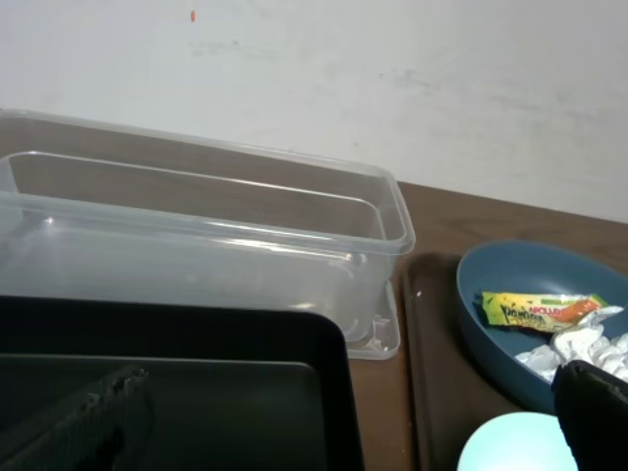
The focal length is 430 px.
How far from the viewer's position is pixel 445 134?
0.57 metres

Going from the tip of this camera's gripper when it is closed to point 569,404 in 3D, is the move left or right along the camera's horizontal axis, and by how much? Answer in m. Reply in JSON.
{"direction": "right", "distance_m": 0.045}

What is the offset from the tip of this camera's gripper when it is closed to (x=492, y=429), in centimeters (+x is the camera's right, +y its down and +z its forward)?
(9.2, 7.4, 13.2)

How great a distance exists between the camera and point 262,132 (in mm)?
596

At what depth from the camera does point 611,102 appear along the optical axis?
20.74 inches

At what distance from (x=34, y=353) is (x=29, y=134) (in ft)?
0.60

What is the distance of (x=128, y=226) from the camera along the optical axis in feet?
0.87

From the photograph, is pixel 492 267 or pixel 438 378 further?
pixel 492 267

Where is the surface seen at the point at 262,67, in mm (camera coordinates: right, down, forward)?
(-65, -216, 552)

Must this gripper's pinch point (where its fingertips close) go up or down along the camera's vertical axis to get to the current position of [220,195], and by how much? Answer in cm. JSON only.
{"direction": "up", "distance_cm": 6.9}

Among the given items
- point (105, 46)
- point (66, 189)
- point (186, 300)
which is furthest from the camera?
point (105, 46)

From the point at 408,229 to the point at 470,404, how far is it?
5.30 inches

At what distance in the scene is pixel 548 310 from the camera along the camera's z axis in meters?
0.36

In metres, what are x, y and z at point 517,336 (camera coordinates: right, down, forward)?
(0.175, 0.087, 0.351)

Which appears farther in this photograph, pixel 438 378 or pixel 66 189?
pixel 66 189

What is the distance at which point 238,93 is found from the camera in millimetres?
572

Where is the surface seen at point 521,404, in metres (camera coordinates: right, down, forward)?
(0.152, 0.124, 0.298)

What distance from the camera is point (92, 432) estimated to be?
0.258ft

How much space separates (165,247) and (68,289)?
0.272ft

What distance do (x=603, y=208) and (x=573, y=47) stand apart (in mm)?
248

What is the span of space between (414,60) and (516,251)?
0.28m

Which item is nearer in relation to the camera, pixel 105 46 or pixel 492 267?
pixel 492 267

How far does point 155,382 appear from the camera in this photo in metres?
0.28

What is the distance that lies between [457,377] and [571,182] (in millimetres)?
423

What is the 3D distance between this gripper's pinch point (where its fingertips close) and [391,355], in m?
0.24

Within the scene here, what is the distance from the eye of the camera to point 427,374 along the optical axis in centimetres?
31.5

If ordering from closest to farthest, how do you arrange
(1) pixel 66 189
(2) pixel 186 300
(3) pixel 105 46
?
1. (2) pixel 186 300
2. (1) pixel 66 189
3. (3) pixel 105 46
